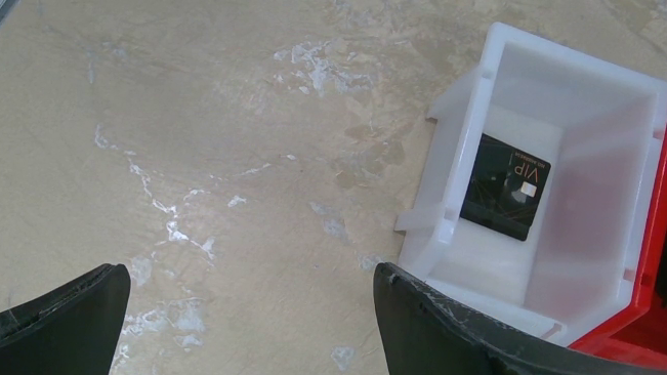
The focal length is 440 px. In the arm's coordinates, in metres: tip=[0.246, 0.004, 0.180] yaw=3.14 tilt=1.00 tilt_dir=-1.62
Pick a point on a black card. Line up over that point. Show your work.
Black card: at (508, 176)
Spot straight below the gripper: (243, 272)
Error right in the image: about 0.199 m
Error up in the image: about 0.070 m
Image right, in the arm's axes = (cos(yaw), sin(yaw)) = (cos(3.14), sin(3.14)) = (-1.000, 0.002)
Image up, in the arm's axes = (-sin(yaw), cos(yaw)) = (-0.002, -1.000)
Move = error right * image right + error up * image up = 0.199 * (-1.000, 0.002) + 0.070 * (-0.002, -1.000) = (-0.199, -0.070) m
Goal = tip + move = (0.246, 0.004) + (-0.199, -0.070) = (0.047, -0.066) m
Length of the move = sqrt((-0.199)^2 + (-0.070)^2) = 0.211 m
Lined up before moving (within 0.02 m)? 0.211 >= 0.02, so no
